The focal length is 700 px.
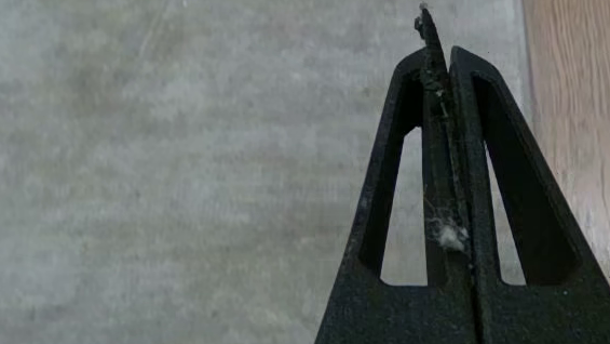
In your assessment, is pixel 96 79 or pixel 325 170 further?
pixel 96 79

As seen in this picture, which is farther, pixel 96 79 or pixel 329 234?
pixel 96 79

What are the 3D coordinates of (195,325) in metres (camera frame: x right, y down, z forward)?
(-0.108, 0.155, 0.750)

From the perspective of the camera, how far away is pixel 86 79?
34.48 inches

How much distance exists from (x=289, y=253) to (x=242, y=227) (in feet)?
0.199

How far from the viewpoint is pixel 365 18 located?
85.6 cm

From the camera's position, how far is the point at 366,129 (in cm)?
80.0

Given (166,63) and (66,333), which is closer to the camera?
(66,333)

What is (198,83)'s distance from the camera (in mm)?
854

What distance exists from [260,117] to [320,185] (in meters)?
0.112

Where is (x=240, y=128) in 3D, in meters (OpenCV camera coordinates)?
(-0.073, -0.051, 0.825)

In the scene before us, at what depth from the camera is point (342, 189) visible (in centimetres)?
77.9

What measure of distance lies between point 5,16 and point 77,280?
367mm

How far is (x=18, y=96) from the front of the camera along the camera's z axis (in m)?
0.879

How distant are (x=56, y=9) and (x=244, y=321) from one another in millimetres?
475

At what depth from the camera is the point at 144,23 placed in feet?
2.938

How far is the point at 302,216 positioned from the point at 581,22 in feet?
1.368

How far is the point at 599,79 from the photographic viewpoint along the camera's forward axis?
2.602 feet

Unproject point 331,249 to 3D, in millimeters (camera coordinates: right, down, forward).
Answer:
(31, 82, 759)

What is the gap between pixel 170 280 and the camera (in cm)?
77.2

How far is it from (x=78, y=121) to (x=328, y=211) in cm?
32.0
